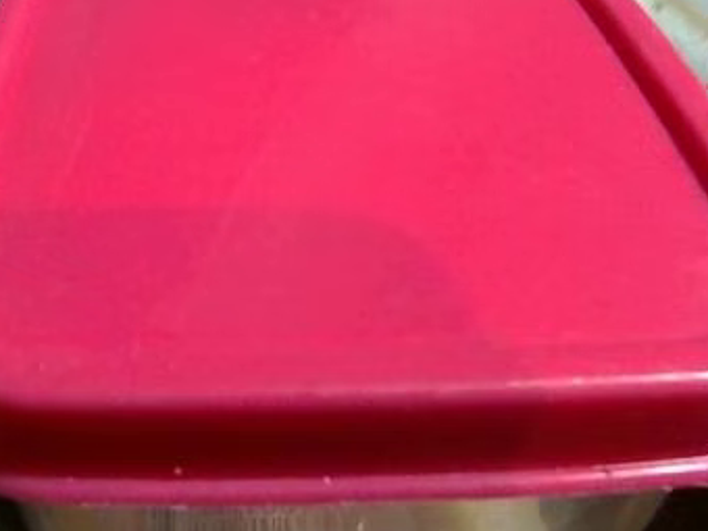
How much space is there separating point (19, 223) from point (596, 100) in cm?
4.6

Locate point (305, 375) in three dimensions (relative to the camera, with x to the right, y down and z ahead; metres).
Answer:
(-0.003, 0.007, 0.052)

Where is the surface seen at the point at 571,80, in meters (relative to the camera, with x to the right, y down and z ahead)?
(0.018, -0.015, 0.071)

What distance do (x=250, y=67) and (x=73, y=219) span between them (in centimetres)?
2.1

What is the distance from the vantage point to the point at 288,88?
68 millimetres

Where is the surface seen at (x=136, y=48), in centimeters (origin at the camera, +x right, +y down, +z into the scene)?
(-1.9, -1.9, 6.9)

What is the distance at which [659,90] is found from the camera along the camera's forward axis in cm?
7.0

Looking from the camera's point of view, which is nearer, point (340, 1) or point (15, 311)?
point (15, 311)

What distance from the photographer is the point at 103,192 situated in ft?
0.192

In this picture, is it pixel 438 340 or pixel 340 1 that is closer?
pixel 438 340

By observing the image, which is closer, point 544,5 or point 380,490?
point 380,490

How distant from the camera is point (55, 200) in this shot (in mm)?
58

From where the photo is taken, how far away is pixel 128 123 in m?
0.063

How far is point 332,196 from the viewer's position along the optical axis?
6.1 cm

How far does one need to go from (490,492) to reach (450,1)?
0.143ft

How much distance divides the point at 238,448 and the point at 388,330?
0.039ft

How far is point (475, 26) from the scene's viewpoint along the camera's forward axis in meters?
0.075

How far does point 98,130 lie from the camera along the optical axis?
62 millimetres

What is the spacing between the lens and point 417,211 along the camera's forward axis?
0.061 metres

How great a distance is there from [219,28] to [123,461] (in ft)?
0.128

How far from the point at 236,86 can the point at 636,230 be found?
3.2cm
